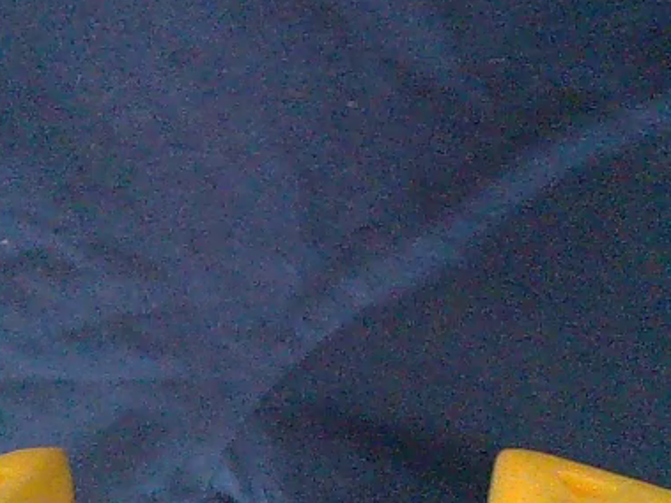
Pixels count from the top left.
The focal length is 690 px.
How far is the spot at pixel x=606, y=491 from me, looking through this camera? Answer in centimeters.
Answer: The spot at pixel x=606, y=491 sits about 8.1 centimeters away.
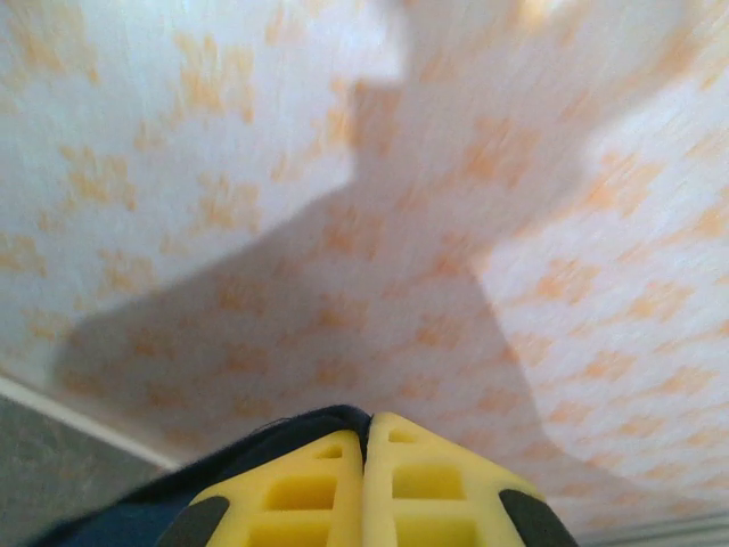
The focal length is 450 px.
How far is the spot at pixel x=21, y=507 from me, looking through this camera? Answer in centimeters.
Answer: The spot at pixel x=21, y=507 sits about 43.6 centimeters away.
